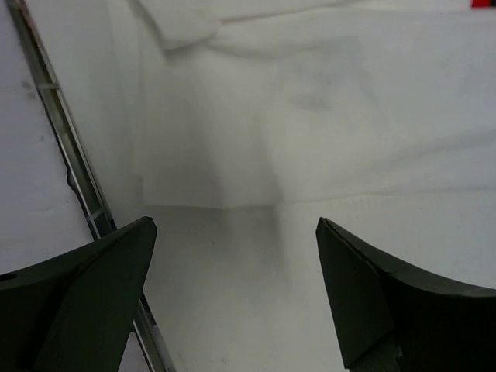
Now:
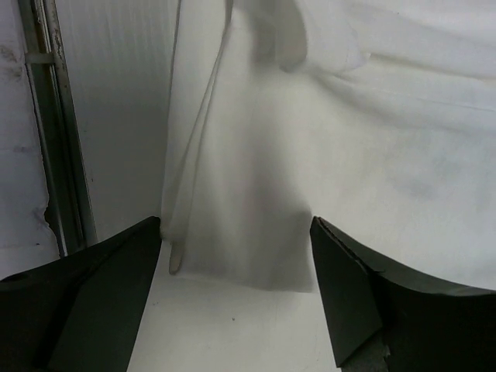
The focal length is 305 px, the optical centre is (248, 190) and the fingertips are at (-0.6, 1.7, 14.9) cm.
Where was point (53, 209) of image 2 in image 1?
[70, 173]
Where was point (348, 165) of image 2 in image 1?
[252, 99]
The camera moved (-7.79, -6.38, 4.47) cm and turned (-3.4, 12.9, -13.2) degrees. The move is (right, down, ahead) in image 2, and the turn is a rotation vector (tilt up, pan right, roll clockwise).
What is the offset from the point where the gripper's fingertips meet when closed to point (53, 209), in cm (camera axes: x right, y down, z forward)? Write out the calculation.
Same point in image 1: (70, 173)
Lens distortion: small
Corrected for the turn = (70, 173) rotated by (3.4, -12.9, 13.2) degrees = (-27, 93)
Disparity in y = 93 - 209 = -116 px
Pixels from centre = 93 - 190 = -97 px
Depth = (focal length · move down - pixels from centre · move ahead) / disparity = (305 · (-6.38) - (-97) · 4.47) / (-116) = (-1945.9 - (-433.59)) / (-116) = -1512.31 / (-116) = 13.0 cm
Right of the camera = (x - centre x) · depth / focal length = (53 - 248) · 13.0 / 305 = -8.3 cm
Down from the camera = (y - centre y) · depth / focal length = (209 - 190) · 13.0 / 305 = 0.8 cm
From the fingertips = (right, down, depth) - fingertips = (-8.3, 0.8, 13.0) - (-0.6, 1.7, 14.9) = (-7.7, -0.9, -1.9) cm
Is that point where the fingertips would close? no
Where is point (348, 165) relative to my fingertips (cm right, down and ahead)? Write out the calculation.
Same point in image 1: (252, 99)
Lens distortion: small
Corrected for the turn = (252, 99) rotated by (3.4, -12.9, 13.2) degrees = (206, 73)
Disparity in x = 206 - 348 = -142 px
Pixels from centre = 206 - 248 = -42 px
Depth = (focal length · move right - pixels from centre · move ahead) / disparity = (305 · (-7.79) - (-42) · 4.47) / (-142) = (-2375.95 - (-187.74)) / (-142) = -2188.21 / (-142) = 15.4 cm
Right of the camera = (x - centre x) · depth / focal length = (348 - 248) · 15.4 / 305 = 5.0 cm
Down from the camera = (y - centre y) · depth / focal length = (165 - 190) · 15.4 / 305 = -1.3 cm
From the fingertips = (right, down, depth) - fingertips = (5.0, -1.3, 15.4) - (-0.6, 1.7, 14.9) = (5.6, -3.0, 0.5) cm
Is that point where the fingertips would close? no
